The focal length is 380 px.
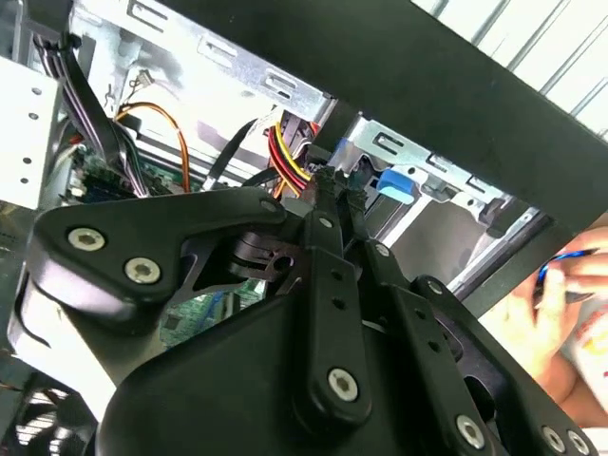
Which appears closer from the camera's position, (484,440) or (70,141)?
(484,440)

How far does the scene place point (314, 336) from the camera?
0.071 meters

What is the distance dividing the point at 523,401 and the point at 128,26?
14.8 cm

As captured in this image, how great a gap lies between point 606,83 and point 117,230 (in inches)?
15.42

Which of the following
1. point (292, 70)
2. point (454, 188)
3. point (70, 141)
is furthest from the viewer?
point (70, 141)

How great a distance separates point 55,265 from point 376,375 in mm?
65

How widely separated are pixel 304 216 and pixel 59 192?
0.295 meters

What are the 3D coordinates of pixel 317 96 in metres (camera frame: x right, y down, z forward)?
(0.005, -0.045, 0.131)

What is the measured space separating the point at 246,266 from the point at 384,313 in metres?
0.041

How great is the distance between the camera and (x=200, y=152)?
322 mm

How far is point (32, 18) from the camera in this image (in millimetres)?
110

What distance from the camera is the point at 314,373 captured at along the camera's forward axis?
0.208 ft

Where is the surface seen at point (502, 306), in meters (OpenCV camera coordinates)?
(0.223, 0.090, 0.418)

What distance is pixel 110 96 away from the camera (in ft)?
0.762

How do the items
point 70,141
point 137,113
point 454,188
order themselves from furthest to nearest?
1. point 137,113
2. point 70,141
3. point 454,188

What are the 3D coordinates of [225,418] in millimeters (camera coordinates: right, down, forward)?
(-12, 30, 58)

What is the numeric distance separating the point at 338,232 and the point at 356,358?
0.053 m

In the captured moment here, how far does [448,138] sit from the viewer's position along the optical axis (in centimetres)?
13.9

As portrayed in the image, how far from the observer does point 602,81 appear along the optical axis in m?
0.309

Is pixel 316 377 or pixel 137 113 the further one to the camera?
pixel 137 113

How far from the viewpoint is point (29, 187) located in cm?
15.3

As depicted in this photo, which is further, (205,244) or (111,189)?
(111,189)

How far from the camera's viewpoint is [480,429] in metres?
0.066
